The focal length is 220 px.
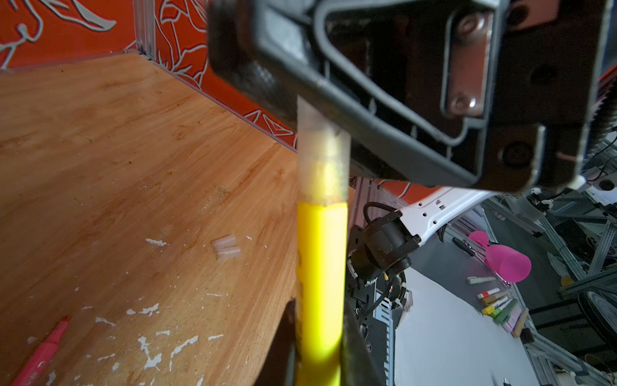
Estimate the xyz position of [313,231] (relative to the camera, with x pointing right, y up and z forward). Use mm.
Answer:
(2, -10, 62)

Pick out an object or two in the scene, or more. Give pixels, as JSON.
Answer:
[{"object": "clear cap", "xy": [321, 158]}]

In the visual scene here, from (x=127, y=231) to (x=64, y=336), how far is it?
0.410ft

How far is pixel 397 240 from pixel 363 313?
142 mm

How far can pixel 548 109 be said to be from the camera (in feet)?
0.215

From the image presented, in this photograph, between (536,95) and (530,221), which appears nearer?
(536,95)

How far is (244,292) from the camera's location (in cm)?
35.4

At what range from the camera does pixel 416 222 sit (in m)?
0.362

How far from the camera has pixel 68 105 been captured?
1.391ft

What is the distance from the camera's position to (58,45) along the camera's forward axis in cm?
48.8

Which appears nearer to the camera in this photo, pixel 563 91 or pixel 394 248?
pixel 563 91

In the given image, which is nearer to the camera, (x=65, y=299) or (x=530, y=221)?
(x=65, y=299)

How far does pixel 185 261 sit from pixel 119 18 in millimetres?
638

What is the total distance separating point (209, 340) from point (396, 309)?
1.119ft

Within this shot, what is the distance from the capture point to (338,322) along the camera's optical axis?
0.069 m

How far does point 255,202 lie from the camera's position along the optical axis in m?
0.467

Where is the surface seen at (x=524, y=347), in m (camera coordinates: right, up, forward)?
(0.514, -0.343, 0.531)

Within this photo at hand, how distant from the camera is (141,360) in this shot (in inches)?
10.46
